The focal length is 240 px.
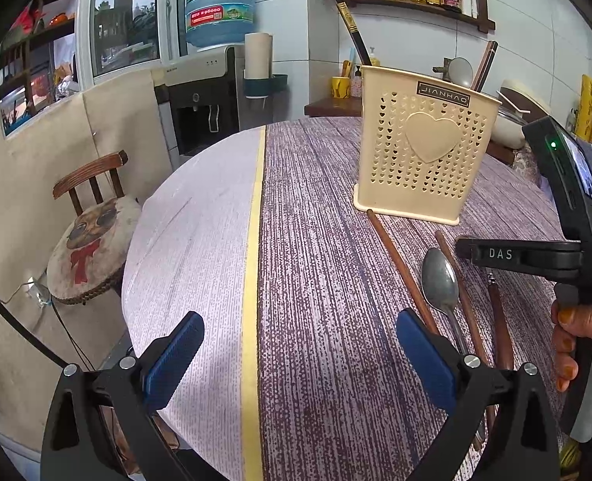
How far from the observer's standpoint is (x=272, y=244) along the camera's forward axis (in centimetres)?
22.2

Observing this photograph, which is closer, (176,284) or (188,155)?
(176,284)

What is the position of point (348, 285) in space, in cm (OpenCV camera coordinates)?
(4.1, 3.5, 18.5)

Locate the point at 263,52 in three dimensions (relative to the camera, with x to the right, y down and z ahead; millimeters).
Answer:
(-104, -587, 580)

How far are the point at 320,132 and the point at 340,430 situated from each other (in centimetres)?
51.2

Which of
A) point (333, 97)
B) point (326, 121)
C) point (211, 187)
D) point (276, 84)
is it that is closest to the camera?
point (211, 187)

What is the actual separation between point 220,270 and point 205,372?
90 mm

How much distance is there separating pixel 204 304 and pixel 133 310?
68 millimetres

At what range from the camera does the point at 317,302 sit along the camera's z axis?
0.174 metres

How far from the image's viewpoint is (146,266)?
0.663 feet

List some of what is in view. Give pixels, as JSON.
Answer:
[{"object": "window", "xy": [122, 27]}]

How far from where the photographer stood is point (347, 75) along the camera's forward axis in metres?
0.954

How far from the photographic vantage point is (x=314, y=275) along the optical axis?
0.636 ft

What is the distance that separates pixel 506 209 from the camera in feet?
0.878

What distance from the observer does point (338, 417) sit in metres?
0.110

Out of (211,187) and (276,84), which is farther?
(276,84)

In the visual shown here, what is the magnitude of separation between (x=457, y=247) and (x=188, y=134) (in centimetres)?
98.0

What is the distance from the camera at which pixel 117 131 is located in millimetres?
598
